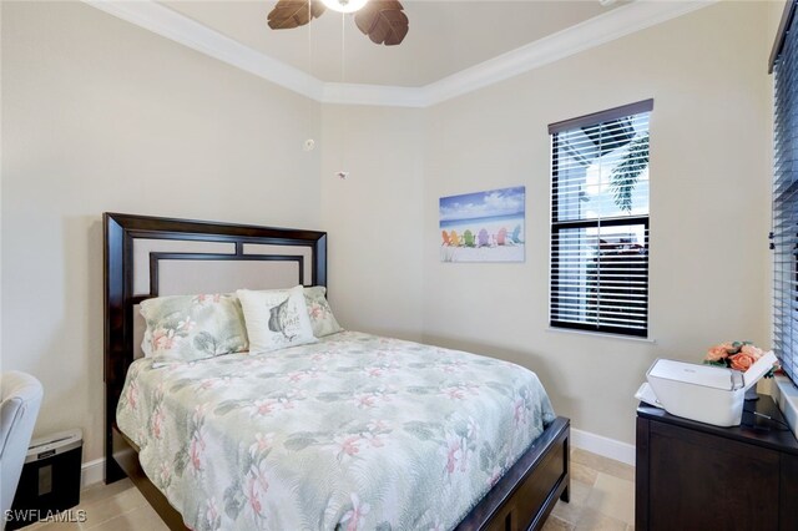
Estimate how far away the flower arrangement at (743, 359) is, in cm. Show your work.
Edge pixels: (708, 350), (781, 367)
Physical size ≈ 33.0 cm
Apparent size = √((781 - 708)² + (367 - 350)²) = 75 px
Focal length ≈ 360 px
Depth = focal length × physical size / apparent size = 360 × 33.0 / 75 = 158.4 cm
